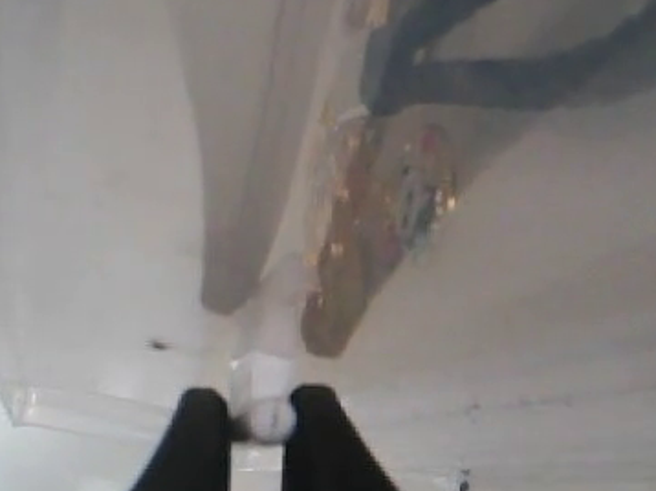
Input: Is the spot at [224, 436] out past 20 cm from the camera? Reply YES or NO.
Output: NO
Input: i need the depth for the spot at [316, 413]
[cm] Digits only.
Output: 10.6
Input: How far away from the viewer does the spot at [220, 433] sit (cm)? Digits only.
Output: 10.4
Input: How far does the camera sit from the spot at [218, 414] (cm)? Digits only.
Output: 10.9
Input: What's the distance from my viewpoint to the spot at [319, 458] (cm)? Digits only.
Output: 9.7
